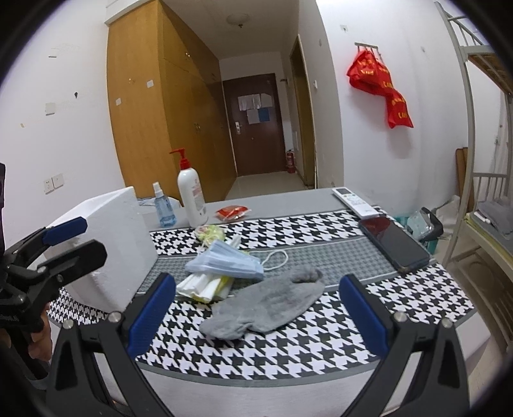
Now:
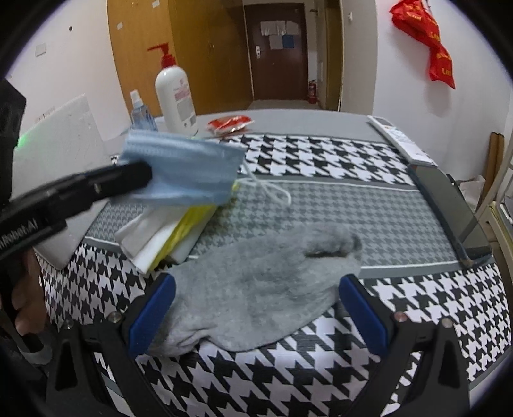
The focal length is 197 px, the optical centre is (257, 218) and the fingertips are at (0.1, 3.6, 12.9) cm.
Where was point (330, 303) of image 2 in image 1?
[310, 304]
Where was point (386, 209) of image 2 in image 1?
[341, 255]
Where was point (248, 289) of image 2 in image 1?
[266, 303]
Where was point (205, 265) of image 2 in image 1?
[241, 296]
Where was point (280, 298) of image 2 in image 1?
[283, 303]
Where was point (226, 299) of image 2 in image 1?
[255, 310]
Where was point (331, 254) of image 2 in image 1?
[306, 281]
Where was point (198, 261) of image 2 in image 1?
[236, 296]
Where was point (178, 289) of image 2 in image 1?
[228, 309]
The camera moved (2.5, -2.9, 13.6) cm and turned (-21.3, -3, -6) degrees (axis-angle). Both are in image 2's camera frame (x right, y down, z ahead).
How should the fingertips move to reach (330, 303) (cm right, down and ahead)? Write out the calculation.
In image 1: (310, 304)
Lens distortion: too large to triangulate
Depth by eye ≈ 11.4 cm
Right of the camera ≈ 4.8 cm
Down from the camera ≈ 5.6 cm
From the fingertips = (right, down, depth) − fingertips = (4.8, 5.6, 11.4) − (0.1, 3.6, 12.9) = (4.7, 2.0, -1.5) cm
Between the fingers? maybe
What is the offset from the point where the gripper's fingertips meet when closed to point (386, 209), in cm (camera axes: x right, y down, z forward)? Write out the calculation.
In image 1: (341, 255)
Lens distortion: too large to triangulate
Depth by eye ≈ 17.2 cm
Right of the camera ≈ 13.4 cm
Down from the camera ≈ -0.9 cm
From the fingertips = (right, down, depth) − fingertips = (13.4, -0.9, 17.2) − (0.1, 3.6, 12.9) = (13.3, -4.5, 4.3) cm
Between the fingers? no
